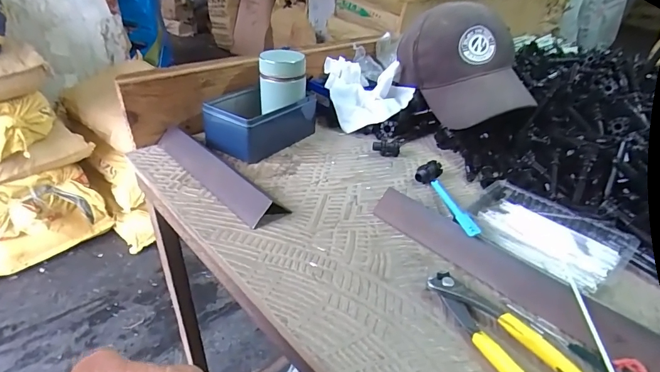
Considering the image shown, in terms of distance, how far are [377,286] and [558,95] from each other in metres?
0.426

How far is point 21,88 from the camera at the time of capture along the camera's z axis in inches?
52.57

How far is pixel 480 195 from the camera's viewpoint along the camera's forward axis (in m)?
0.470

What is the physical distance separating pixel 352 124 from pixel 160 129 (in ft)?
0.933

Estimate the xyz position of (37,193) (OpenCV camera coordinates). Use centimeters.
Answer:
(-107.0, 2.6, 146.3)

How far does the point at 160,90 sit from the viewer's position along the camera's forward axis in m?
0.551

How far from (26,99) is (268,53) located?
1289mm

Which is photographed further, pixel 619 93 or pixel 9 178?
pixel 9 178

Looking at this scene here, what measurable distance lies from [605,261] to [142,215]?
1.681 metres

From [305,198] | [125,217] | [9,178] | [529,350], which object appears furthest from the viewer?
[125,217]

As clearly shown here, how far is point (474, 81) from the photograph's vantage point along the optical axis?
22.52 inches

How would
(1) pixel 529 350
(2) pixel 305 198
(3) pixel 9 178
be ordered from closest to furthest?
(1) pixel 529 350, (2) pixel 305 198, (3) pixel 9 178

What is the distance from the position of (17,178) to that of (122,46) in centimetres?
93.6

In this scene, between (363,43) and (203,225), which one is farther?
(363,43)

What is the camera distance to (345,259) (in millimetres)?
382

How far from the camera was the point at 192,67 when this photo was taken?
0.558m

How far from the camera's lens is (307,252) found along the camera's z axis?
38.8 centimetres

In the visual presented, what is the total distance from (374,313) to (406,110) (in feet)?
1.284

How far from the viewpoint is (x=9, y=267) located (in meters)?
1.445

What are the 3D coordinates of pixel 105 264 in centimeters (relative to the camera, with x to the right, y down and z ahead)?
(-86.2, 30.0, 153.5)

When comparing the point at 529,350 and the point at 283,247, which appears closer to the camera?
the point at 529,350

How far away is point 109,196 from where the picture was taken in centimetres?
175.8

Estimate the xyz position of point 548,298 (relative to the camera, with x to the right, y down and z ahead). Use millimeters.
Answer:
(184, 94, 336)
